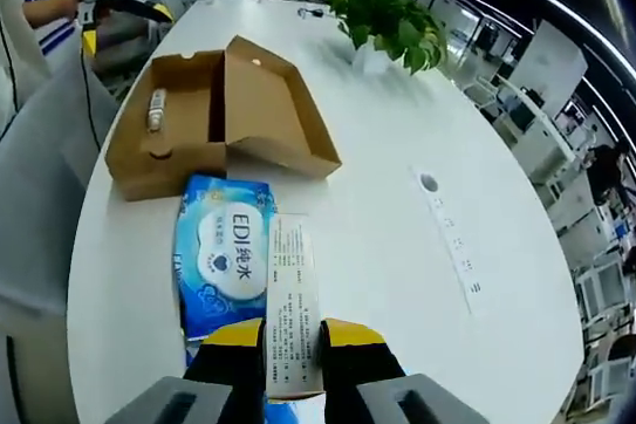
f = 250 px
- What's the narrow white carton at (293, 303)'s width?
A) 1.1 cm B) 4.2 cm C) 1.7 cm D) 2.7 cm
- D
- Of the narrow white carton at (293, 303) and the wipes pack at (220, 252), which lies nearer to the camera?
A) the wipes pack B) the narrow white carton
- B
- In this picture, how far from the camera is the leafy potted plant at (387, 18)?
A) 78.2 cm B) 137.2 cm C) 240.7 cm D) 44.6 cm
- D
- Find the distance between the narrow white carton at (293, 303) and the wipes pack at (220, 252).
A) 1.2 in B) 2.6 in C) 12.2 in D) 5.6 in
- D
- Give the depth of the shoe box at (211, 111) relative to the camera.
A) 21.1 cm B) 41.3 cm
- B
